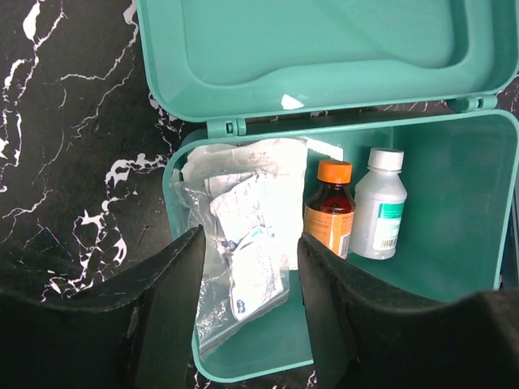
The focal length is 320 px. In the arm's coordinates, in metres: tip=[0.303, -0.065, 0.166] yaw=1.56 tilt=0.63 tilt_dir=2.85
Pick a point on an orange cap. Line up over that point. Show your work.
Orange cap: pixel (332, 172)
Spot straight below the gripper: (230, 195)
Offset right in the image ≈ 0.093 m
Offset up in the image ≈ 0.006 m
Image right, in the arm's axes = (cos(yaw), sin(yaw)) = (cos(1.56), sin(1.56)) = (0.011, 1.000)
Image up, in the arm's axes = (-sin(yaw), cos(yaw)) = (-1.000, 0.011)
Move = offset right × image right + offset up × image up = 0.093 × (0.011, 1.000) + 0.006 × (-1.000, 0.011) = (-0.005, 0.093) m
Target = tip + move = (0.303, -0.065) + (-0.005, 0.093) = (0.298, 0.028) m
Distance to move = √((-0.005)² + 0.093²) = 0.093 m
Already lined up (within 0.02 m)? 0.093 ≥ 0.02, so no
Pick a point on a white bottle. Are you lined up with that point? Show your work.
White bottle: pixel (381, 194)
Spot straight below the gripper: (230, 195)
Offset right in the image ≈ 0.137 m
Offset up in the image ≈ -0.015 m
Image right, in the arm's axes = (cos(yaw), sin(yaw)) = (cos(1.56), sin(1.56)) = (0.011, 1.000)
Image up, in the arm's axes = (-sin(yaw), cos(yaw)) = (-1.000, 0.011)
Move = offset right × image right + offset up × image up = 0.137 × (0.011, 1.000) + (-0.015) × (-1.000, 0.011) = (0.017, 0.137) m
Target = tip + move = (0.303, -0.065) + (0.017, 0.137) = (0.320, 0.072) m
Distance to move = √(0.017² + 0.137²) = 0.138 m
Lined up (within 0.02 m)? 0.138 ≥ 0.02, so no
